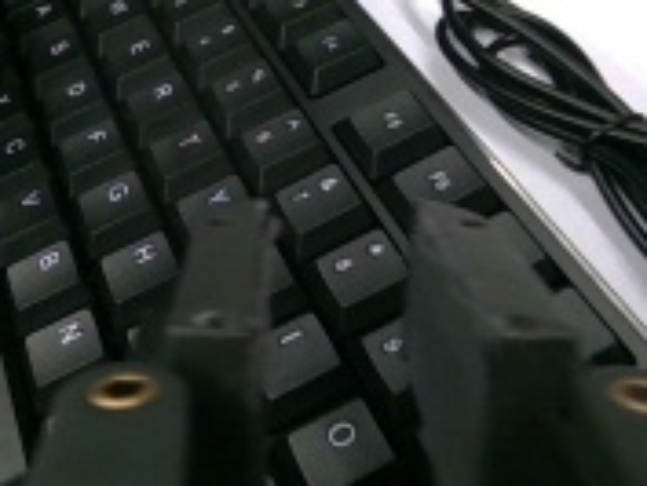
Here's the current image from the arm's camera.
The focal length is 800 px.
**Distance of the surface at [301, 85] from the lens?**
Around 182 mm.

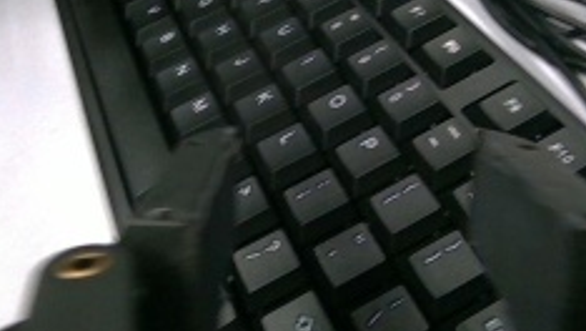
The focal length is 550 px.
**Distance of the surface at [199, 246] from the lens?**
Around 74 mm.

